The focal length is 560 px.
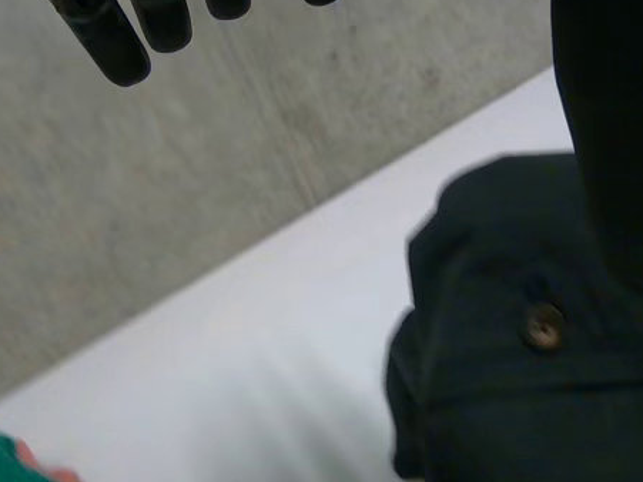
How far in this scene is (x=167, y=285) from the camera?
2.110ft

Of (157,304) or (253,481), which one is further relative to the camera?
(157,304)

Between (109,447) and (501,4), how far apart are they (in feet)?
2.263

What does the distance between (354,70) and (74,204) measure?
1.146 ft

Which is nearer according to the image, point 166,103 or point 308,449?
point 308,449

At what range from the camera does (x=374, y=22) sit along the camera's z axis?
2.163ft

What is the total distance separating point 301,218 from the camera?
677 millimetres

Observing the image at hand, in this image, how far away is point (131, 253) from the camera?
0.619 meters

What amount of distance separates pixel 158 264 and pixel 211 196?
9.6cm

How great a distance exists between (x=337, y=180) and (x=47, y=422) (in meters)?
0.402

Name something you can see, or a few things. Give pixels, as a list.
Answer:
- button [542,324]
- garment [576,451]

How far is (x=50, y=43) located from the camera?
53.8 centimetres

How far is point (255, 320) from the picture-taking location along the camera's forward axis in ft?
1.793

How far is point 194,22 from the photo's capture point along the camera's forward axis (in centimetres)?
58.1

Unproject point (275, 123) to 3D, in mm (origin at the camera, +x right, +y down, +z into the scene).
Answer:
(-53, -137, 644)

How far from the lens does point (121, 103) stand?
576mm

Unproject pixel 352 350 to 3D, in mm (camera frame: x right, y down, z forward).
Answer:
(26, 89, 462)
